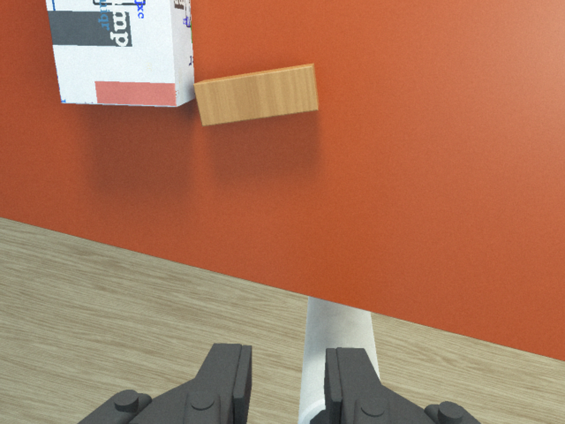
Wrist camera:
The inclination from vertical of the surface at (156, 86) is 90 deg.
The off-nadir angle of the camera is 22 deg.
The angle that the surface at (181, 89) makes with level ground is 90 deg.
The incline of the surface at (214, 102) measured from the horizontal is 0 deg.
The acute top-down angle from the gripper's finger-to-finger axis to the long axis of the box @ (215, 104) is 10 deg.
